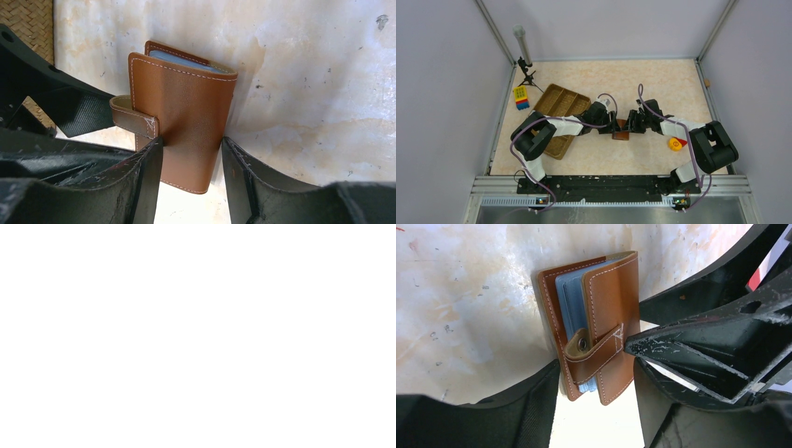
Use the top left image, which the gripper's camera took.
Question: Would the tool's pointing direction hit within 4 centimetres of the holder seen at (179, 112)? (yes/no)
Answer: yes

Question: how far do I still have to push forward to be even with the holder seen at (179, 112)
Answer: 0.6 centimetres

